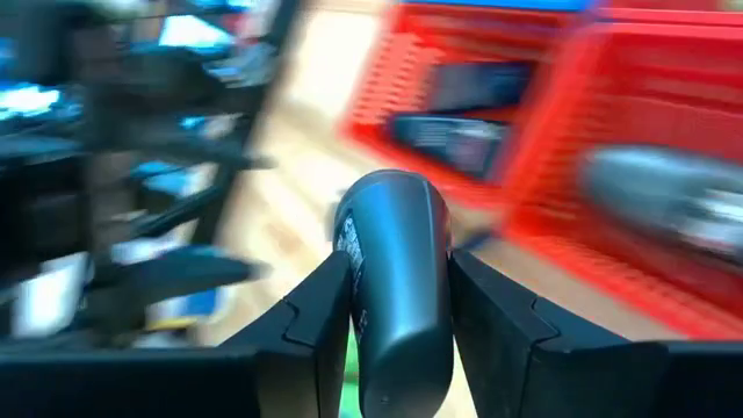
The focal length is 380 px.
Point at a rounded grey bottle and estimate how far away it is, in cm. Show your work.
Position in the image: (390, 232)
Endpoints: (353, 295), (448, 292)
Size in pixels = √((448 - 353)² + (295 - 292)²) = 95 px
True size ≈ 2.2 cm
Distance = focal length · true size / size in pixels = 380 · 2.2 / 95 = 8.8 cm
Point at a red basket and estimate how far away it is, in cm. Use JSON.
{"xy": [646, 87], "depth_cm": 19.7}
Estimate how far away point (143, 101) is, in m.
0.183
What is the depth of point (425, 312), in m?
0.079
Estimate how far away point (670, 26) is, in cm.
15.7
